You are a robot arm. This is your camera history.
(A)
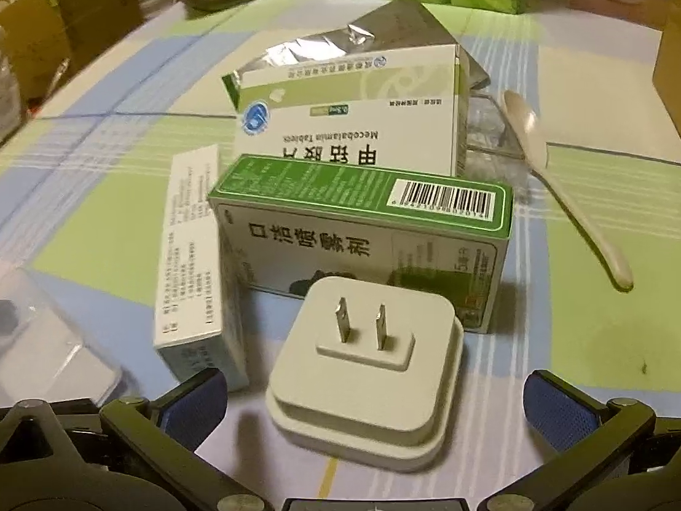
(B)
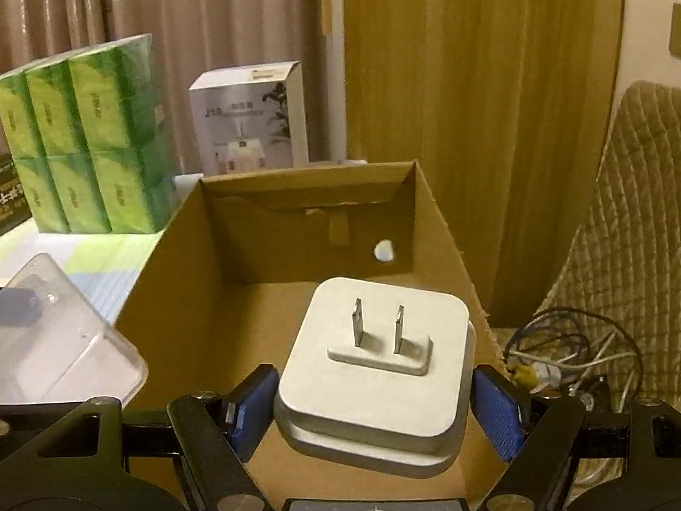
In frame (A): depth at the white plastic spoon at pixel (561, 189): 0.238m.
